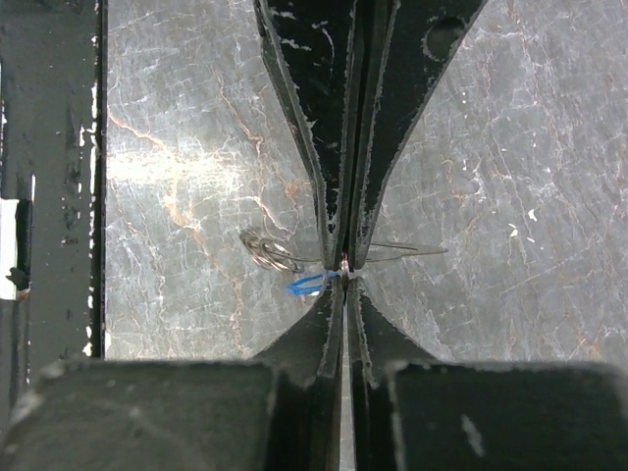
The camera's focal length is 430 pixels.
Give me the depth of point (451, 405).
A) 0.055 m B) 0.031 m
B

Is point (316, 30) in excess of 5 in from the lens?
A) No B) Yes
A

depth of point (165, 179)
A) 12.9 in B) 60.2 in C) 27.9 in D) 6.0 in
A

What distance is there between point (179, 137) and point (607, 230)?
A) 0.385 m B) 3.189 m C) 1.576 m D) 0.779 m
A

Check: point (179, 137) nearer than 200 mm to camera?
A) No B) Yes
A

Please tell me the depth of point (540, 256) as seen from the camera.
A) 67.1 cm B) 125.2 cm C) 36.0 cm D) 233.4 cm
C

